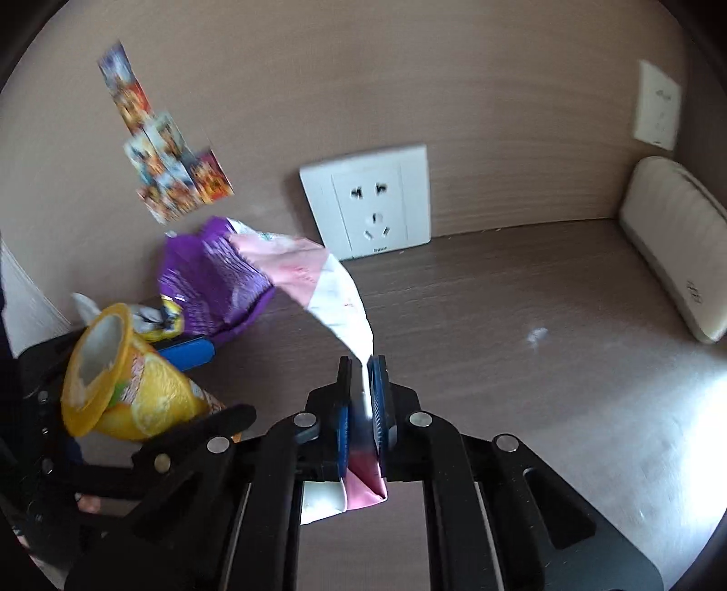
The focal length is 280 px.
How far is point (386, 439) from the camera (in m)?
0.072
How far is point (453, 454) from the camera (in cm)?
6.0
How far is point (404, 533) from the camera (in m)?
0.104
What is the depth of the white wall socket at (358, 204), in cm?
20.6
